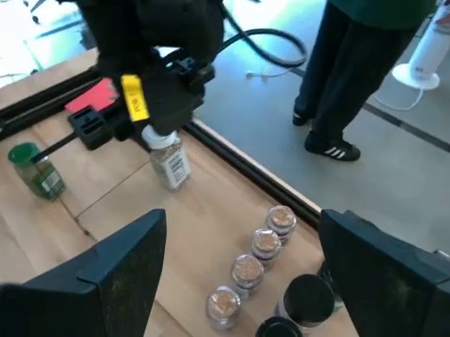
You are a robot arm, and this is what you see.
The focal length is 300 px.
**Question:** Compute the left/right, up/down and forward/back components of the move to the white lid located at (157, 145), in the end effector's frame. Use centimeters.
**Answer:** 8.9 cm left / 5.5 cm down / 29.1 cm forward

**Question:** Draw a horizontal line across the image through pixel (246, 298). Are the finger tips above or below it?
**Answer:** above

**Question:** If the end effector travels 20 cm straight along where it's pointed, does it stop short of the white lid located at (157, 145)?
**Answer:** yes

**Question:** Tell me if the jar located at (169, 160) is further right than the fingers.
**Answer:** no

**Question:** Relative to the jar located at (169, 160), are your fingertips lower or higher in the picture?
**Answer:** lower

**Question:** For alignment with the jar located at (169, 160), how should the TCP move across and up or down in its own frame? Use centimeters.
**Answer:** 7.7 cm left / 8.1 cm down

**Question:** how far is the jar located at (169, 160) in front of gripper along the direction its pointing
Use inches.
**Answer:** 12.0 in

